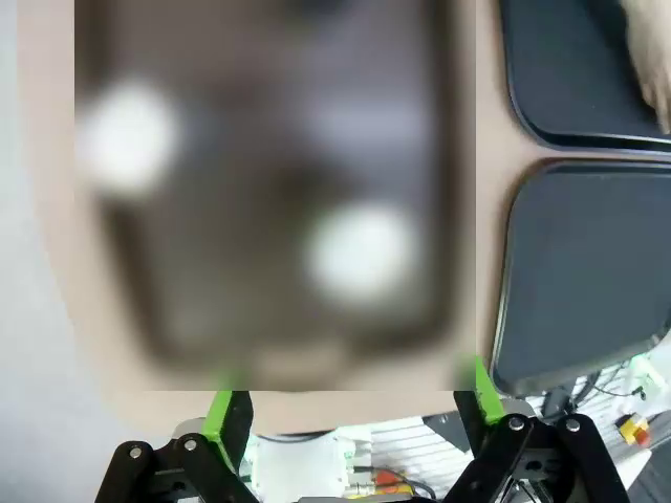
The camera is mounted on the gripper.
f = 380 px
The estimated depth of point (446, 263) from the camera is 32 cm.
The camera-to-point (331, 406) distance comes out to 37 cm.
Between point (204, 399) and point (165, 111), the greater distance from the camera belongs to point (204, 399).
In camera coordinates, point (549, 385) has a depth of 40 cm.
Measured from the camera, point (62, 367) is 37 cm away.
